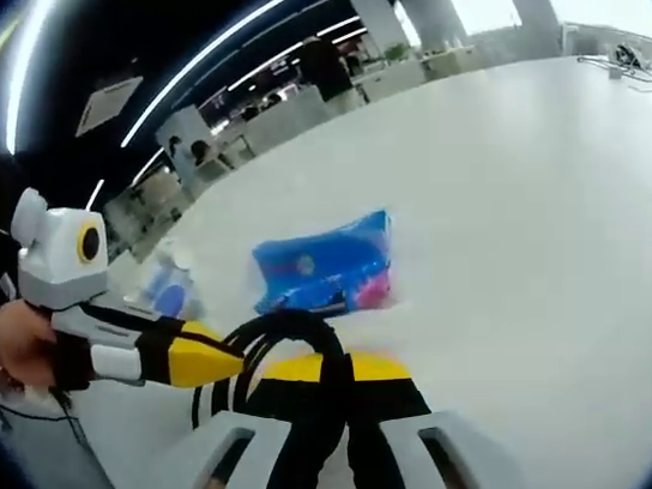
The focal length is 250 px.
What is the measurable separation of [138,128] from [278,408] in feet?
18.70

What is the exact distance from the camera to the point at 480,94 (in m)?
0.43

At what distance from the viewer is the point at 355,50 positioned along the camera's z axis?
13.693 feet

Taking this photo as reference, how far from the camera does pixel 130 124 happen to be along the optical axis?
3.29 metres

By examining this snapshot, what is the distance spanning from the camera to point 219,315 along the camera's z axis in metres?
0.27

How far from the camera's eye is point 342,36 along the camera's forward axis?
3964mm

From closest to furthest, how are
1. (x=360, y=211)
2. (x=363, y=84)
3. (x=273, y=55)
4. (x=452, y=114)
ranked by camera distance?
(x=360, y=211) < (x=452, y=114) < (x=363, y=84) < (x=273, y=55)

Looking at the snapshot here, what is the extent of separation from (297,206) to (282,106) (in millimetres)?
1005

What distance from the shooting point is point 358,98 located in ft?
8.27

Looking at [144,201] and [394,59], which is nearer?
[394,59]

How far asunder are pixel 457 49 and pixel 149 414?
3.47 meters

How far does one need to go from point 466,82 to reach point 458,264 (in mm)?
722

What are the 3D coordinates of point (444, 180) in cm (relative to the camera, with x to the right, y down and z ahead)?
(13.1, -7.1, 25.5)

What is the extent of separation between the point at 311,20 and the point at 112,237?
233.48 inches

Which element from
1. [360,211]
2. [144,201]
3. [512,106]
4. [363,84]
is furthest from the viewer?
[144,201]

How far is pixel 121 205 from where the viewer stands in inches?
160.47

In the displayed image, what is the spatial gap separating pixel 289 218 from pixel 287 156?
0.46m

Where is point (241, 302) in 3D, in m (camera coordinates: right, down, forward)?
(-0.094, 0.065, 0.268)

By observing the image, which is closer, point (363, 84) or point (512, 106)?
point (512, 106)

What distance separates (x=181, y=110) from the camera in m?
3.93

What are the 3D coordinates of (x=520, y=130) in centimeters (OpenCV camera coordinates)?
(27.3, -15.9, 25.1)

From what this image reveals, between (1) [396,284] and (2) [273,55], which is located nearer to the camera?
(1) [396,284]

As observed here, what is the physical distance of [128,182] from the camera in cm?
416.4
